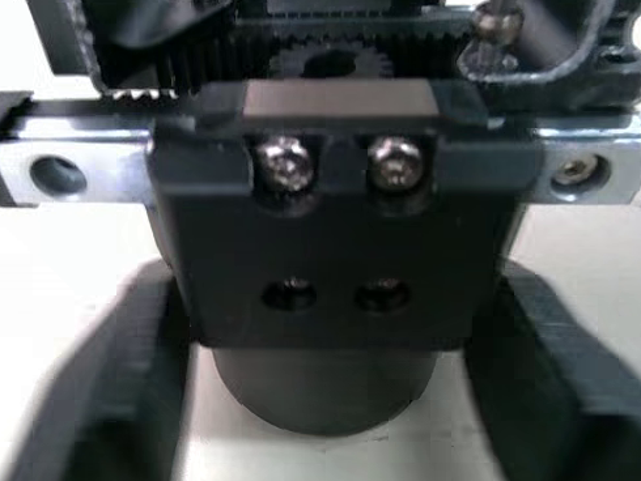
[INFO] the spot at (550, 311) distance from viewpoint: 7 centimetres
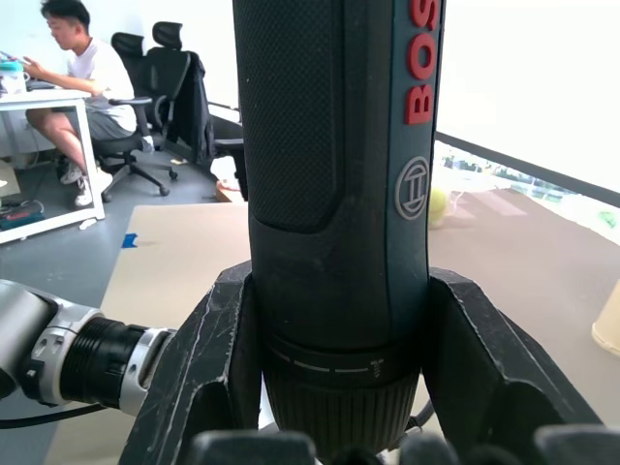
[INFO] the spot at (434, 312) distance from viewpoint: 8 centimetres
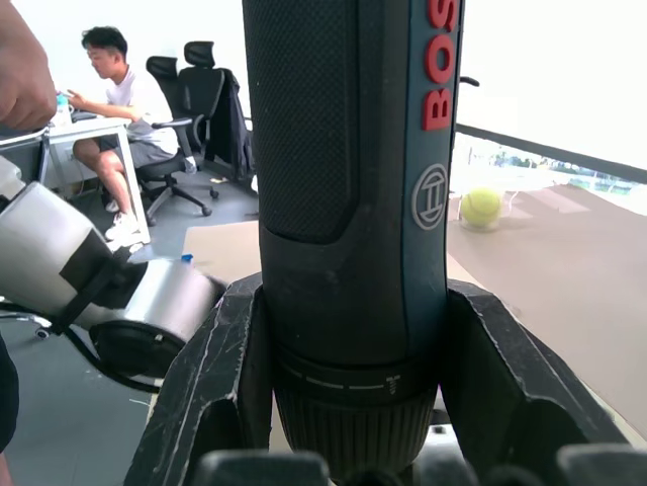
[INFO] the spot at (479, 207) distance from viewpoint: 64 centimetres
